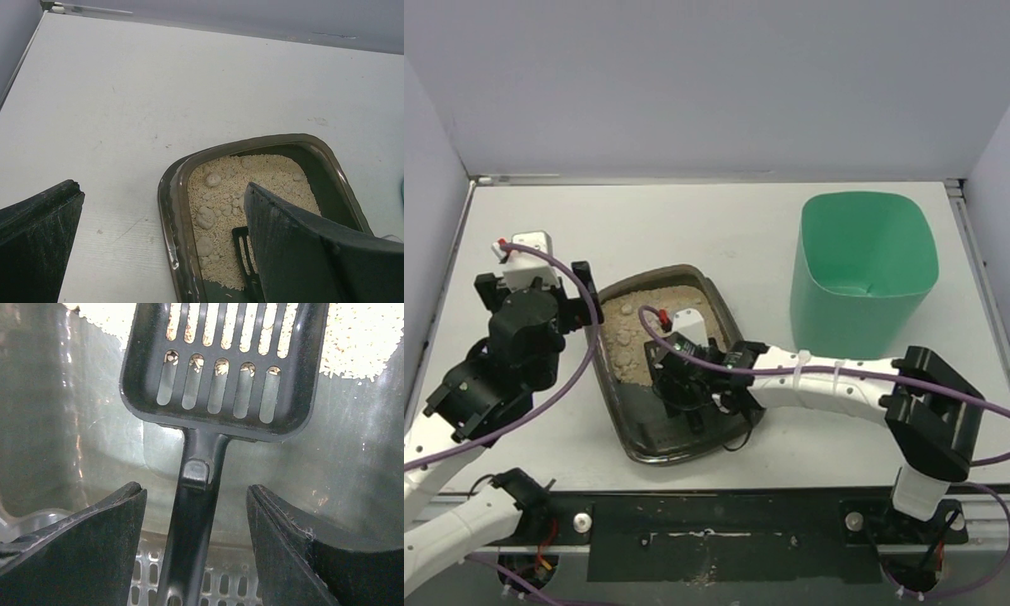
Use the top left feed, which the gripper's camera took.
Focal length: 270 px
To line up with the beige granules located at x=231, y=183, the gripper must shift right.
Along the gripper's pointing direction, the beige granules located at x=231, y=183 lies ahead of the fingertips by fifteen centimetres.
